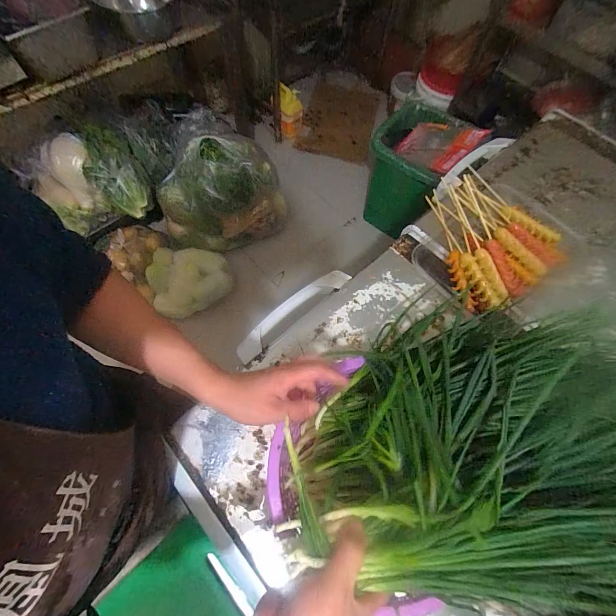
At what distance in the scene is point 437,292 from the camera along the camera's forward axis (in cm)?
69.5

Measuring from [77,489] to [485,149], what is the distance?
1.163 m

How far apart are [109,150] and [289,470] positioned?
5.241ft

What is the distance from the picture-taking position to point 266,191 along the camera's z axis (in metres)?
1.765

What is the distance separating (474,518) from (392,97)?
7.584 ft

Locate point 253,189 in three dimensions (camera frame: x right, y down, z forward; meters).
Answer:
(-0.298, -0.649, 1.681)

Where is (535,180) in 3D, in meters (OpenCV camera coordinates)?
(0.630, -0.352, 0.852)

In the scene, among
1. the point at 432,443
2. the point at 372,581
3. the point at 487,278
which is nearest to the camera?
the point at 372,581

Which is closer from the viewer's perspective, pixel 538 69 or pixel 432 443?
pixel 432 443

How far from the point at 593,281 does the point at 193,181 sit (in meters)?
1.658

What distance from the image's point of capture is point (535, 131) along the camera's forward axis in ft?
2.925

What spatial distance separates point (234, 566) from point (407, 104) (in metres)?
2.385

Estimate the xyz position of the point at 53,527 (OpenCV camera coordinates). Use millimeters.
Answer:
(-194, 168, 235)

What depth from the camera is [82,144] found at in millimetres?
1349

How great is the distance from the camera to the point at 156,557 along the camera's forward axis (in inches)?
21.84

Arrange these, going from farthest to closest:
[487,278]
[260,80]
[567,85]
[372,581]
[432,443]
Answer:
[260,80] > [567,85] > [487,278] > [432,443] > [372,581]

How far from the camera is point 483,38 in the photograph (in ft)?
4.406

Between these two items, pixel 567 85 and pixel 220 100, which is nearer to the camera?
pixel 567 85

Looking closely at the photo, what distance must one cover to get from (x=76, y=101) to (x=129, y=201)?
1.523 feet

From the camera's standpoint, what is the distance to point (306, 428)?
530 millimetres

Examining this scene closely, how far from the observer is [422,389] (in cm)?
41.1

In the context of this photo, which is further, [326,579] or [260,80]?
[260,80]

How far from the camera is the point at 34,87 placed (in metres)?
1.030
